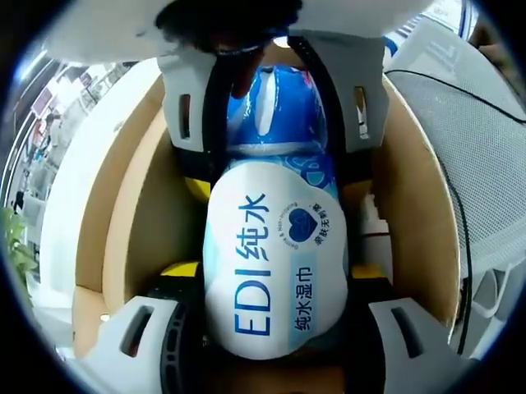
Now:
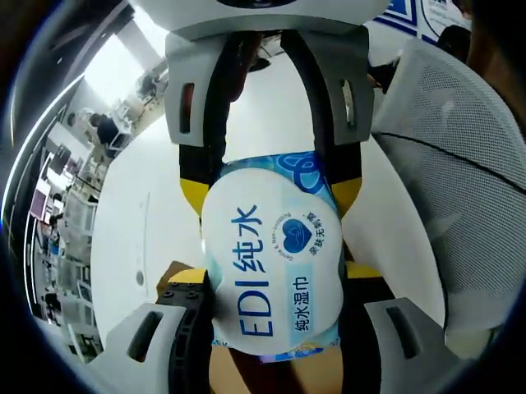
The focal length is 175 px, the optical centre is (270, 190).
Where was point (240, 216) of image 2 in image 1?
moved
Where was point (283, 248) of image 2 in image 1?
moved
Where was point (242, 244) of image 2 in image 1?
moved
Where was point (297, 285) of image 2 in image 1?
moved
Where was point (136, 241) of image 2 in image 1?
[136, 99]
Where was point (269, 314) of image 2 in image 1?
moved
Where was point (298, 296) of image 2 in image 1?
moved
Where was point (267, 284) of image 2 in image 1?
moved
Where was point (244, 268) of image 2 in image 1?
moved
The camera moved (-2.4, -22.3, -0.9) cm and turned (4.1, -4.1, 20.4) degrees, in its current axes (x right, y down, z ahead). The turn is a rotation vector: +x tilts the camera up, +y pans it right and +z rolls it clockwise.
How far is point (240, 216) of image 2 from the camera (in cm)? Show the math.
In image 1: it moved, so can't triangulate
Estimated depth ≈ 8.6 cm
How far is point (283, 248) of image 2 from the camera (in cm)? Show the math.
In image 1: it moved, so can't triangulate
Estimated depth ≈ 7.9 cm
